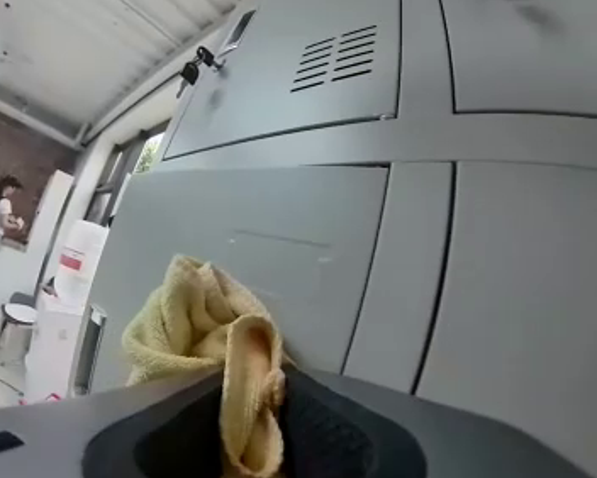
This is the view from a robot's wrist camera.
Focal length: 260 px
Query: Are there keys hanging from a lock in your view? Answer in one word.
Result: Yes
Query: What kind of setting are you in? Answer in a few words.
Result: Indoor room with metal lockers
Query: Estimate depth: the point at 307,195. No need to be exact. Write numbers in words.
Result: Fifteen centimetres
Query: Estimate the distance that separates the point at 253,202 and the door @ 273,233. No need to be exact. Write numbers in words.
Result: Three centimetres
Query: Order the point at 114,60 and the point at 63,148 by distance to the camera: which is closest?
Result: The point at 114,60
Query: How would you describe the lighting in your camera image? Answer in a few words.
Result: Bright, fairly even light
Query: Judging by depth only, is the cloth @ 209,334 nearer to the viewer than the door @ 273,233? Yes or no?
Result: Yes
